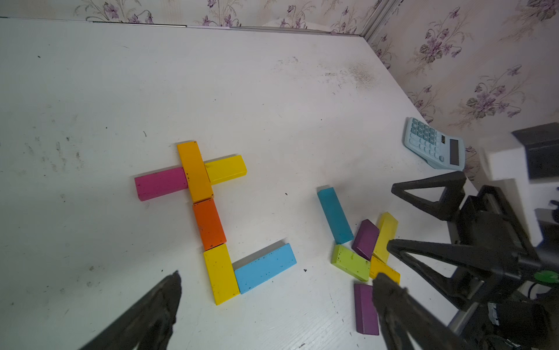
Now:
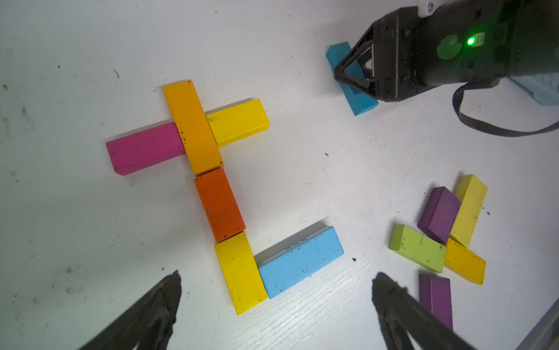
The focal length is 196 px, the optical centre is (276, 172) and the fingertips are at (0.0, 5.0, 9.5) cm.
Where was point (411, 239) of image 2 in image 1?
[345, 255]
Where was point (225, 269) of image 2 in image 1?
[209, 269]
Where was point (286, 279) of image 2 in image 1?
[254, 279]
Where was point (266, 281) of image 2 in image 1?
[239, 280]
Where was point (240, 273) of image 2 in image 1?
[221, 273]
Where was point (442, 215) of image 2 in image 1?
[366, 239]
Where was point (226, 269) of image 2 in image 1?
[210, 269]
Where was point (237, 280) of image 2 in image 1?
[217, 278]
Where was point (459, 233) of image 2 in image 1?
[379, 252]
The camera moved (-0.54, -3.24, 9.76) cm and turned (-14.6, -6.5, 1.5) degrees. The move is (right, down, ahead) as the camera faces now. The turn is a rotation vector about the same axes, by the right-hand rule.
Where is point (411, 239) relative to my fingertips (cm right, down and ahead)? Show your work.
Same point in image 1: (345, 255)
Lens distortion: small
Corrected for the turn = (345, 255) rotated by (14.6, 6.5, -1.5) degrees = (367, 201)
Disparity in x = 367 - 411 = -44 px
Pixels from centre = 367 - 276 = 91 px
Depth = (focal length * move right - pixels from centre * move ahead) / disparity = (196 * (-0.54) - 91 * 9.76) / (-44) = (-105.84 - 888.16) / (-44) = -994 / (-44) = 22.6 cm
Right of the camera: about 15.6 cm
Down from the camera: about 7.2 cm
From the fingertips = (right, down, depth) - fingertips = (15.6, 7.2, 22.6) - (0.0, 5.0, 9.5) = (15.6, 2.2, 13.1) cm
Is that point where the fingertips would close? no
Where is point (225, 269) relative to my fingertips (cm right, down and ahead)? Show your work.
Same point in image 1: (209, 269)
Lens distortion: small
Corrected for the turn = (209, 269) rotated by (14.6, 6.5, -1.5) degrees = (239, 212)
Disparity in y = 212 - 269 = -57 px
Pixels from centre = 212 - 172 = 40 px
Depth = (focal length * move down - pixels from centre * move ahead) / disparity = (196 * (-3.24) - 40 * 9.76) / (-57) = (-635.04 - 390.4) / (-57) = -1025.44 / (-57) = 18.0 cm
Right of the camera: about -4.7 cm
Down from the camera: about 8.2 cm
From the fingertips = (right, down, depth) - fingertips = (-4.7, 8.2, 18.0) - (0.0, 5.0, 9.5) = (-4.7, 3.2, 8.5) cm
Is that point where the fingertips would close? no
